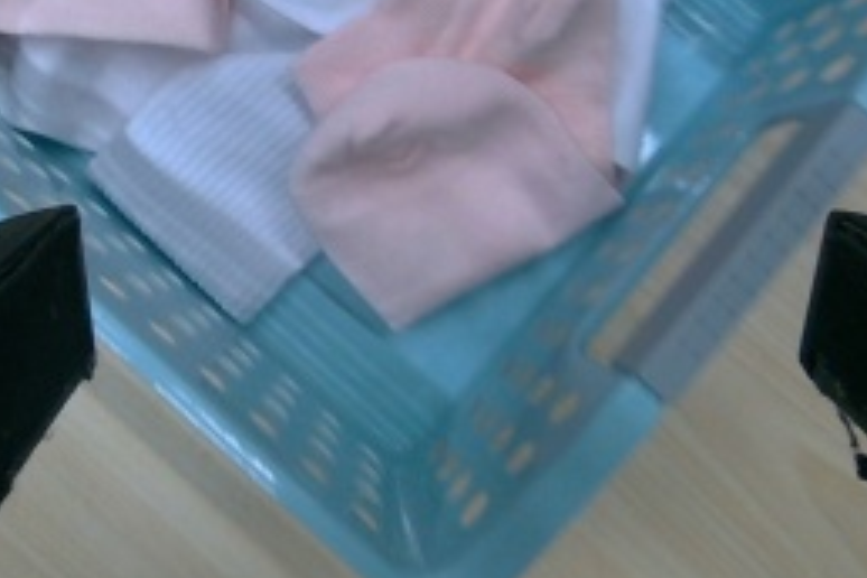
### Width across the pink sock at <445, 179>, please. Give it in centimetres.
About 7.5 cm.

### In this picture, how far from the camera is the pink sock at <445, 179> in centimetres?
About 21.5 cm.

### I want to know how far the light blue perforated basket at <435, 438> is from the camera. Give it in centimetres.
About 21.7 cm.

